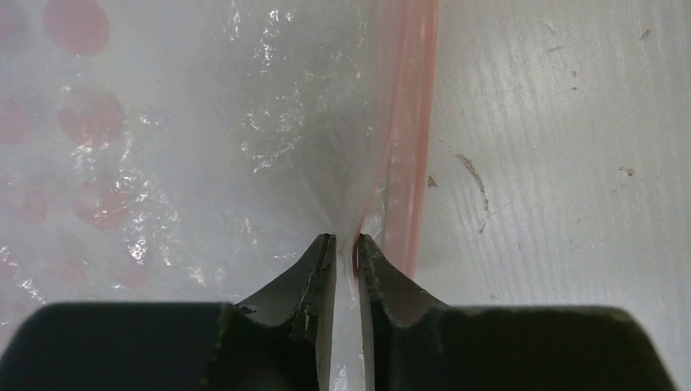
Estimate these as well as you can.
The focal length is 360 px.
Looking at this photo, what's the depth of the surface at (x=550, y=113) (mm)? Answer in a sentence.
In camera coordinates, the surface at (x=550, y=113) has a depth of 130 mm.
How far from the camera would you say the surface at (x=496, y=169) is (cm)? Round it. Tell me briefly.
The depth of the surface at (x=496, y=169) is 14 cm.
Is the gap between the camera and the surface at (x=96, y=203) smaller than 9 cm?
nope
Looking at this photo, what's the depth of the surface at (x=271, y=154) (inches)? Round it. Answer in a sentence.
In this image, the depth of the surface at (x=271, y=154) is roughly 6 in.
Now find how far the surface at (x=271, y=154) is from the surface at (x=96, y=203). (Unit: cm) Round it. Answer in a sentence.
A straight line from the surface at (x=96, y=203) to the surface at (x=271, y=154) would be 11 cm long.
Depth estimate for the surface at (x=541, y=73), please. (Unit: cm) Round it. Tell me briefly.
The surface at (x=541, y=73) is at a depth of 13 cm.
